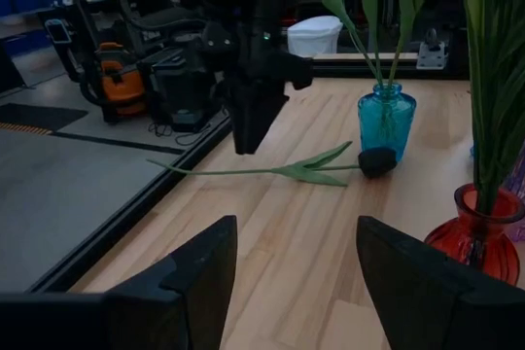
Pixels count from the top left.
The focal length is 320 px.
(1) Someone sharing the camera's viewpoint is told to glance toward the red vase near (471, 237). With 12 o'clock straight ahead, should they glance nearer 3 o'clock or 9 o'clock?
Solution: 3 o'clock
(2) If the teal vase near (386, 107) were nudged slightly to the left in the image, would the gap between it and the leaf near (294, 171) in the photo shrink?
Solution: yes
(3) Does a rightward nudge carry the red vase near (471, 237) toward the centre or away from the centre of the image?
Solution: away from the centre
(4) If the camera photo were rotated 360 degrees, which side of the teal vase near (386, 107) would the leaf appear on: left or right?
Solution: left
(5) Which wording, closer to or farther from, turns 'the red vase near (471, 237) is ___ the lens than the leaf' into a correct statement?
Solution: closer to
